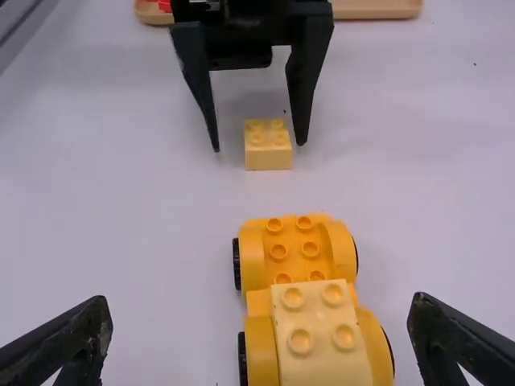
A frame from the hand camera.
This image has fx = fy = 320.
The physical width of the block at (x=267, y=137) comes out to 3.1 cm.
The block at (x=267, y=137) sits 21.9 cm from the camera.
